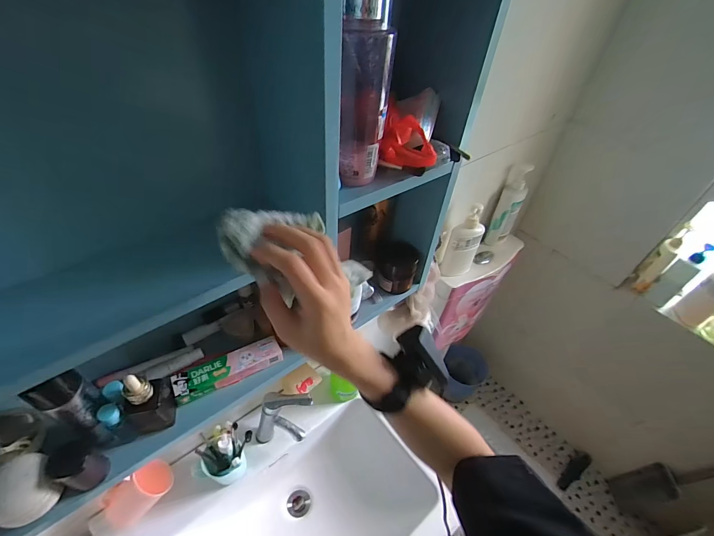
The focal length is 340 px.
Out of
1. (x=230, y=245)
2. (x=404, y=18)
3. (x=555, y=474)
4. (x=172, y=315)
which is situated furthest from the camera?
(x=555, y=474)

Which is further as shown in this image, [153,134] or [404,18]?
[153,134]

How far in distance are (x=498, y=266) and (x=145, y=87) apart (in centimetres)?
97.9

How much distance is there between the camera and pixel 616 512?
1350mm

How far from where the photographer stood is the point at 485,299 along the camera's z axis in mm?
1131

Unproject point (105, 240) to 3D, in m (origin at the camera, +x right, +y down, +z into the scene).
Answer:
(-0.432, -0.047, 0.585)

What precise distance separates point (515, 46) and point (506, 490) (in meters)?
1.206

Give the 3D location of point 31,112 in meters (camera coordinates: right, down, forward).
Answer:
(-0.459, -0.219, 0.482)

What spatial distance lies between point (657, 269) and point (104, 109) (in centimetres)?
146.5

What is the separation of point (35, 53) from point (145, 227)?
0.906 feet

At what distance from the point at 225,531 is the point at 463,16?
104.3cm

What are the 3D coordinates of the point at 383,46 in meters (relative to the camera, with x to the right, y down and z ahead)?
(0.025, -0.210, 0.322)

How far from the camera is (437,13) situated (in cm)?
39.0

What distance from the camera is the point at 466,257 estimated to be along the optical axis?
980 millimetres

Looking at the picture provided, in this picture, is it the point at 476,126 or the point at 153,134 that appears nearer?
the point at 153,134

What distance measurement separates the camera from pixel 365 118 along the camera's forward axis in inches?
14.41

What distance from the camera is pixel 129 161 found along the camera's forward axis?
58.9 cm

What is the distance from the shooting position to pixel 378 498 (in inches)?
33.93

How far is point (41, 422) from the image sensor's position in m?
0.417

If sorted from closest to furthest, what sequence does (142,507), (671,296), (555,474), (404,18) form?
(404,18) → (142,507) → (671,296) → (555,474)

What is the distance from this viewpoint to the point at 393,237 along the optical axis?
2.071 ft

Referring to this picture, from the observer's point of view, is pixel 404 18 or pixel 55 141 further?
pixel 55 141

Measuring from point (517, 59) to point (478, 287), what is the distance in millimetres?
718
